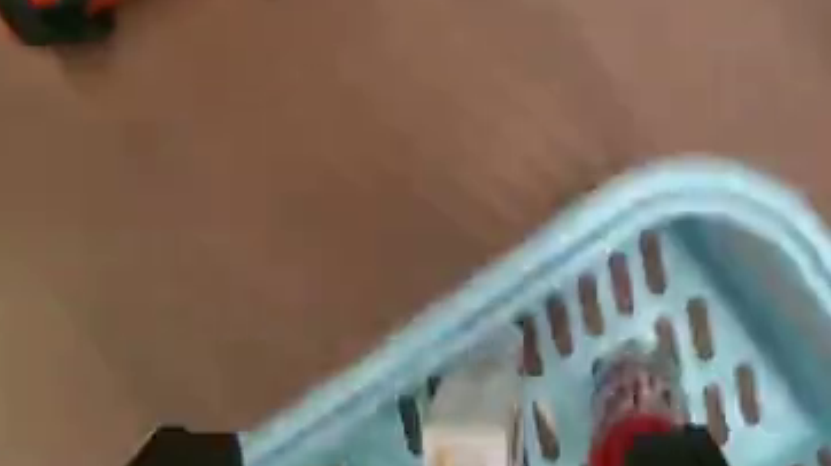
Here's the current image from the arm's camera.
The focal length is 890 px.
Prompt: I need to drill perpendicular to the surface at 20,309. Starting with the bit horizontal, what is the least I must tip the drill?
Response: 90 degrees.

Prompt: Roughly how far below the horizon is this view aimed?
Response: 74 degrees.

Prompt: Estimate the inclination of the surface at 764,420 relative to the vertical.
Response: 87 degrees.

